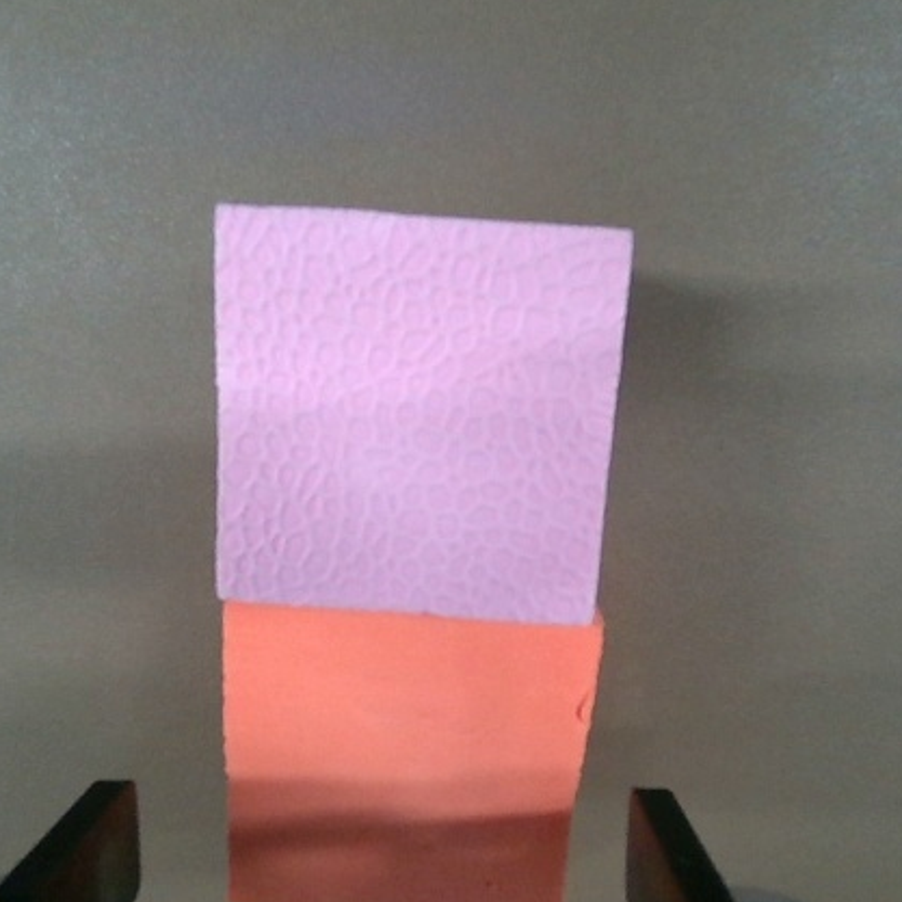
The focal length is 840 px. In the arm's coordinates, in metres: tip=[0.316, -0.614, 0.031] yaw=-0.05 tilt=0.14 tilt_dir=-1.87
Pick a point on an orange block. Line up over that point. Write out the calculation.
Orange block: at (405, 775)
Going straight down, the gripper lands at: (384, 830)
Error right in the image: about 0.007 m
Error up in the image: about 0.023 m
Image right, in the arm's axes = (cos(yaw), sin(yaw)) = (cos(-0.05), sin(-0.05)) = (0.999, -0.050)
Image up, in the arm's axes = (-sin(yaw), cos(yaw)) = (0.050, 0.999)
Move = error right * image right + error up * image up = 0.007 * (0.999, -0.050) + 0.023 * (0.050, 0.999) = (0.008, 0.023) m
Target = tip + move = (0.316, -0.614) + (0.008, 0.023) = (0.324, -0.591) m
Length of the move = sqrt(0.008^2 + 0.023^2) = 0.024 m
Lined up already (within 0.02 m)? 0.024 >= 0.02, so no
